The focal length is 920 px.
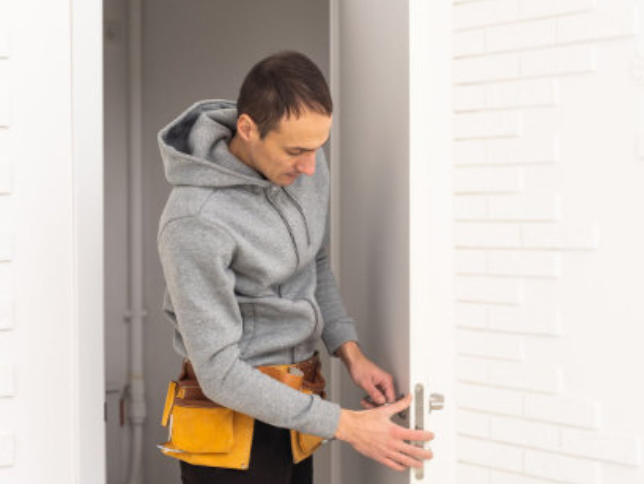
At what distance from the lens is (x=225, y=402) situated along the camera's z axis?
64.4 inches

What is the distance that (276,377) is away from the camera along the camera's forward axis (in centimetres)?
176

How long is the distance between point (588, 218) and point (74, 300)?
1.10 meters

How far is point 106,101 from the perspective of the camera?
349cm

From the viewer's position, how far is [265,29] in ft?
10.0

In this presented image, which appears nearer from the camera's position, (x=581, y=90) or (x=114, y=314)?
(x=581, y=90)

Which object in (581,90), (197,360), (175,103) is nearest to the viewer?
(197,360)

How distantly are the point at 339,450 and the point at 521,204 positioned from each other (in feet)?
2.43

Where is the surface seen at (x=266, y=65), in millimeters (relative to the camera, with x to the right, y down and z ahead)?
(-99, -316, 1648)

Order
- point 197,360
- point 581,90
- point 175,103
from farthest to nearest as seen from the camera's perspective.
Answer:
point 175,103, point 581,90, point 197,360

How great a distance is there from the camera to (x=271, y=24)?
303cm

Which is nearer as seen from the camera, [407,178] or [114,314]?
[407,178]

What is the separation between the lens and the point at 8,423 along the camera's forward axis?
1902 mm

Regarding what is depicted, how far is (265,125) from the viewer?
5.39ft

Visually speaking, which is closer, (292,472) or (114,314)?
(292,472)

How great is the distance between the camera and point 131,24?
3.49 metres

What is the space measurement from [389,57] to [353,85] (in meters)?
0.27

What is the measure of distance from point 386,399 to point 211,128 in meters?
0.62

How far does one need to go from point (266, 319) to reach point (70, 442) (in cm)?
55

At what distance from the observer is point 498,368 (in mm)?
2097

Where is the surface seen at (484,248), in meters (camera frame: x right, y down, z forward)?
(0.37, 0.01, 2.11)

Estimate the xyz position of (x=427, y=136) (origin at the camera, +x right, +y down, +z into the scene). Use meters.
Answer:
(0.19, -0.19, 1.67)

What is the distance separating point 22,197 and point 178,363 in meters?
1.59
